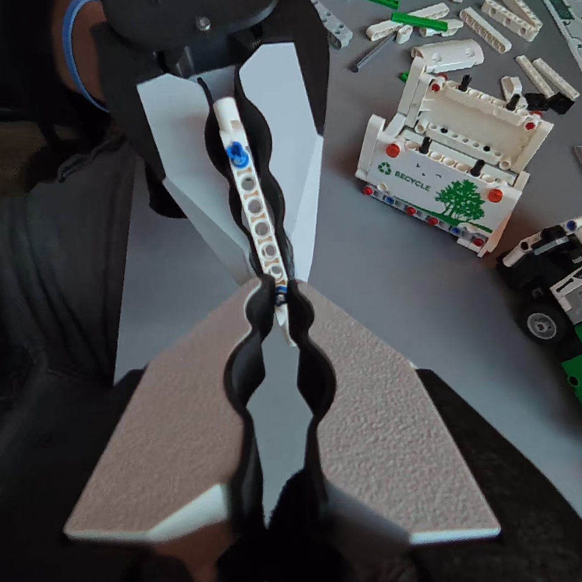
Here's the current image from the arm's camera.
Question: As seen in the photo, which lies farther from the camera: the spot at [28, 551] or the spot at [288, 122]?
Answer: The spot at [288, 122].

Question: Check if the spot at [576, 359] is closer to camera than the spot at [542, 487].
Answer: No.

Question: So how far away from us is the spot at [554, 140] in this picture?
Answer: About 14.5 in from the camera.

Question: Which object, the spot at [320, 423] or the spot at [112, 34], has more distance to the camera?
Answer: the spot at [112, 34]

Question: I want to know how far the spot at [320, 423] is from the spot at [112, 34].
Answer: Around 7.2 in, point to point.

